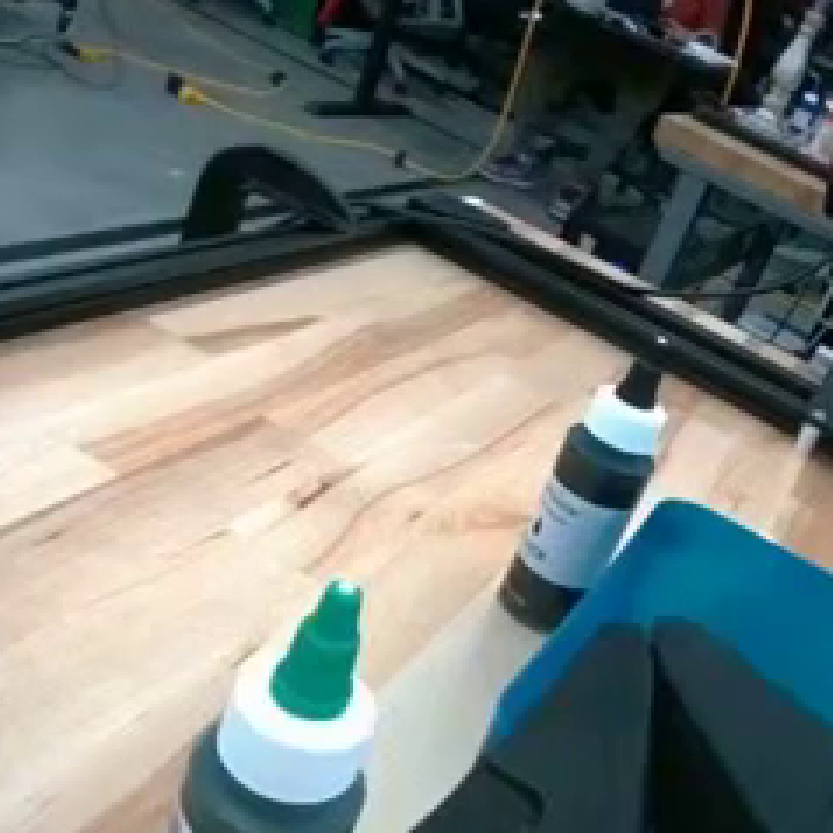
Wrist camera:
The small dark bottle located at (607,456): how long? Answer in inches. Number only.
4.4

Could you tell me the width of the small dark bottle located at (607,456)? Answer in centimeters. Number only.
3.1

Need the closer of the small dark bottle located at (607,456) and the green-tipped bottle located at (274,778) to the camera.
green-tipped bottle

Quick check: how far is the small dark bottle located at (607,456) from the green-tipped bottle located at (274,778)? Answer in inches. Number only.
8.8

